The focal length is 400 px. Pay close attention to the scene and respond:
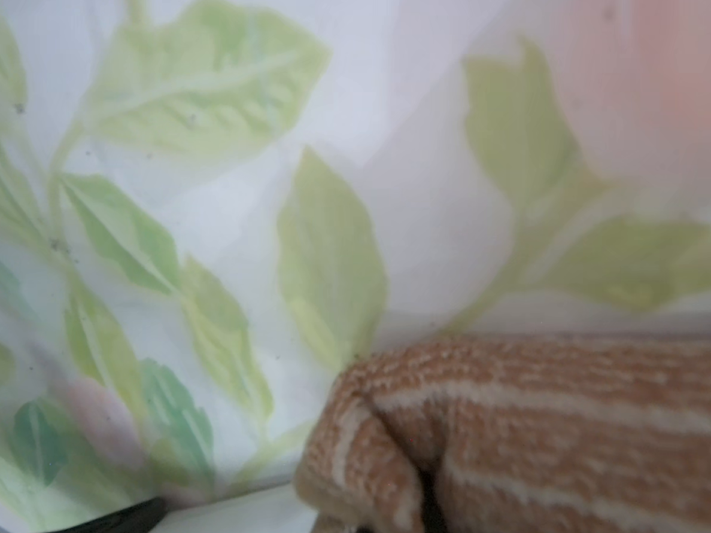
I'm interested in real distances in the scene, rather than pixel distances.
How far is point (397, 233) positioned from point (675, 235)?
1.88 inches

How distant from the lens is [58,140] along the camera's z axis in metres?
0.107

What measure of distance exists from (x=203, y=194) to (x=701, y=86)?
95mm

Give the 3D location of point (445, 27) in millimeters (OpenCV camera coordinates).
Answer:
(14, -35, 61)

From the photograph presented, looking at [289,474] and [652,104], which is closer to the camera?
[652,104]

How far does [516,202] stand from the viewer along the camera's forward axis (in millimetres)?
67

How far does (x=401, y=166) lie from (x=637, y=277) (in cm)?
4.5

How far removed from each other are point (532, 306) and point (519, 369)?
0.45 inches

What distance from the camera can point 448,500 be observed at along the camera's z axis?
7.7 centimetres

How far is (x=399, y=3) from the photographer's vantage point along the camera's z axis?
62mm

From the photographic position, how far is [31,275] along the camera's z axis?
137 millimetres

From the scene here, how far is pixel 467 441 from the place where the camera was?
75 mm

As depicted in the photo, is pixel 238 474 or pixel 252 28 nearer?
pixel 252 28

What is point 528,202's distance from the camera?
67mm

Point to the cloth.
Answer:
[708,472]

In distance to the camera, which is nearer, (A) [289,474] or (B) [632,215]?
(B) [632,215]

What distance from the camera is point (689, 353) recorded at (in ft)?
0.205

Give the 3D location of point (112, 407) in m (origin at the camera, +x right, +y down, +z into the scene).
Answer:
(-0.083, 0.045, 0.153)
